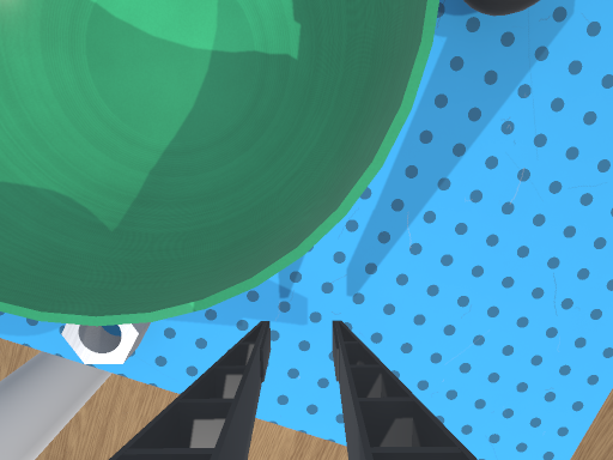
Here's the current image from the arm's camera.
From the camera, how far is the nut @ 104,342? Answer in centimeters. About 18.1 cm.
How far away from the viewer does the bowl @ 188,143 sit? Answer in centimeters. Roughly 16.5 cm from the viewpoint.
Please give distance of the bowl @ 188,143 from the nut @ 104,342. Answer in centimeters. I'd say 11.0 cm.
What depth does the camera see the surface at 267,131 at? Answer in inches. 6.2 in from the camera.
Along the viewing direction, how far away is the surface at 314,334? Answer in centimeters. Roughly 18.9 cm from the viewpoint.
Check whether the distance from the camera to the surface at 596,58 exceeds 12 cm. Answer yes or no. Yes
